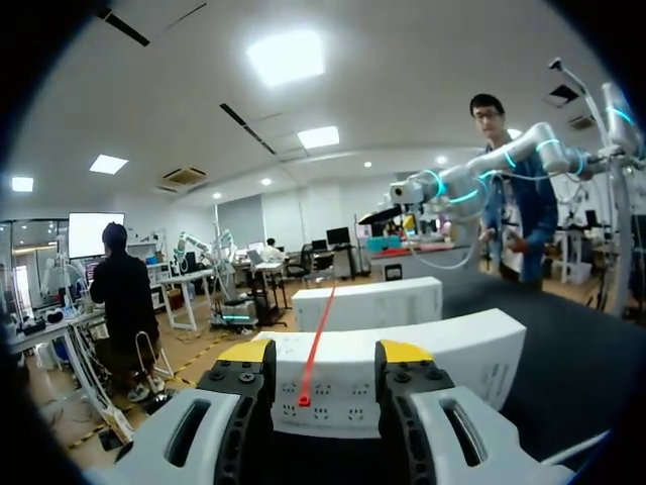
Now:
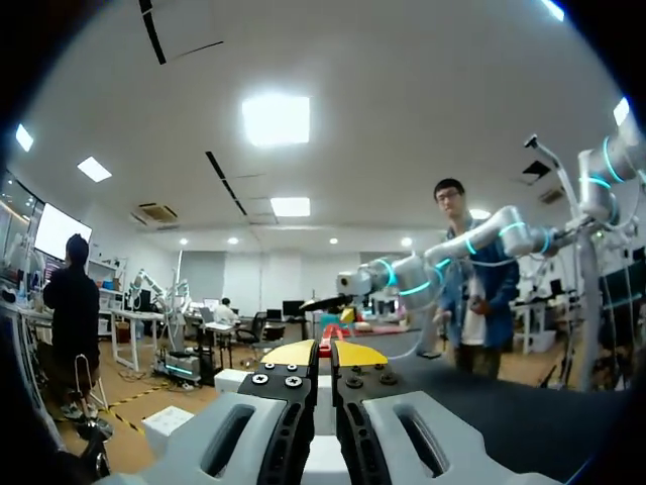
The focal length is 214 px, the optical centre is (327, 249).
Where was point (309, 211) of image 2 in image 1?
[338, 139]
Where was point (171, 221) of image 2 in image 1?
[200, 180]
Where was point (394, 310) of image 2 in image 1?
[436, 229]
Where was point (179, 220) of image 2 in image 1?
[208, 177]
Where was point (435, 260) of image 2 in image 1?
[477, 172]
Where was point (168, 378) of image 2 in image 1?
[226, 328]
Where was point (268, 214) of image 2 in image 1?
[298, 149]
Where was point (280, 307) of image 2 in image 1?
[324, 237]
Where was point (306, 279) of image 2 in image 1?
[346, 205]
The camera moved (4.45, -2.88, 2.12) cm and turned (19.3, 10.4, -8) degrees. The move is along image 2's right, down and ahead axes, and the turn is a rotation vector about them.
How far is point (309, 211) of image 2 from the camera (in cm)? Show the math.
In image 1: (338, 139)
Lens distortion: too large to triangulate
Depth by eye ≈ 361.5 cm
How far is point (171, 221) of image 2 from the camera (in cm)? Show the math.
In image 1: (200, 180)
Lens distortion: too large to triangulate
Depth by eye ≈ 354.3 cm
